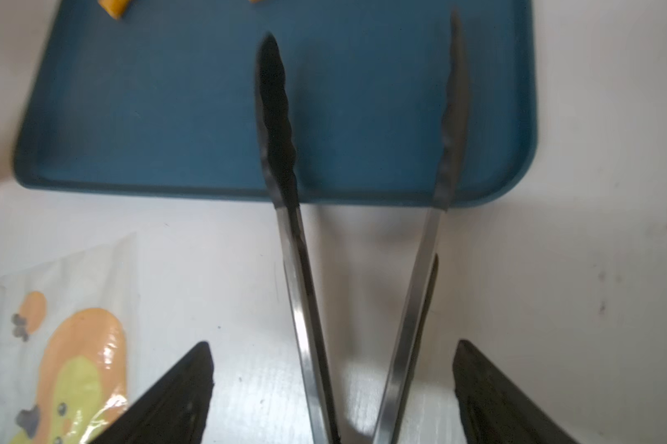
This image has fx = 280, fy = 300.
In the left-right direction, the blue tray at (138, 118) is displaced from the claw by six inches left.
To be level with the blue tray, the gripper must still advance six inches.
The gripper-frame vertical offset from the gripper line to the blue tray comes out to two inches up.
